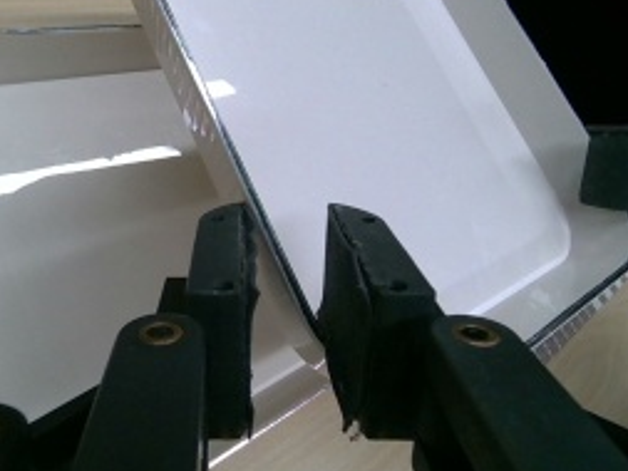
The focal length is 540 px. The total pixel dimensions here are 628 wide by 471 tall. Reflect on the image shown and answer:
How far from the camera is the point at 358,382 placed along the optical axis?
0.080m

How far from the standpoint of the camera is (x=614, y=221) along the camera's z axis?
210 mm

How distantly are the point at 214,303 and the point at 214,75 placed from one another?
104 mm

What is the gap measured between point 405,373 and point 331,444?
0.142 meters

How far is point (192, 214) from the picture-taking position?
206 mm

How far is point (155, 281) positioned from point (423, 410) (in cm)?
12.9

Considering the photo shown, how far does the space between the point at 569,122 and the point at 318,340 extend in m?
0.153

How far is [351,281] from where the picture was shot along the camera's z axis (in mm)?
86

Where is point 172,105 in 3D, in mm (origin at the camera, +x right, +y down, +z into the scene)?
(-60, -55, 222)

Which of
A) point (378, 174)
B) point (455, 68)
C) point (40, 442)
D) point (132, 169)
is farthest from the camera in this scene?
point (455, 68)

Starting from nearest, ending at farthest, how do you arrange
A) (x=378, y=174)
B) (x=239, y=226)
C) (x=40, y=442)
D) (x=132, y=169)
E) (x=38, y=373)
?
1. (x=40, y=442)
2. (x=239, y=226)
3. (x=38, y=373)
4. (x=378, y=174)
5. (x=132, y=169)

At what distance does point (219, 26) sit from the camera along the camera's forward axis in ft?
0.547

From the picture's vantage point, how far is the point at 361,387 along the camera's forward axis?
79mm

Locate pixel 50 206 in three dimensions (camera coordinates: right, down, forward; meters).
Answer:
(-0.089, -0.010, 0.172)

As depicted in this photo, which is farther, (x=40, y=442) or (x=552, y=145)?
(x=552, y=145)

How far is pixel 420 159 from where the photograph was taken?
7.46 inches

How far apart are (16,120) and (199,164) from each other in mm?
72

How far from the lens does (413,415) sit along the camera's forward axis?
0.080 meters

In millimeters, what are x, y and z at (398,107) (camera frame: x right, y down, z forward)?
(29, -45, 193)

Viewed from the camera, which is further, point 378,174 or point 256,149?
point 378,174

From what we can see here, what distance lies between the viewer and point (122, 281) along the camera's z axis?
6.97 inches

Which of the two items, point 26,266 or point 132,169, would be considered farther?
point 132,169

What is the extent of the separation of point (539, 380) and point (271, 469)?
146 mm
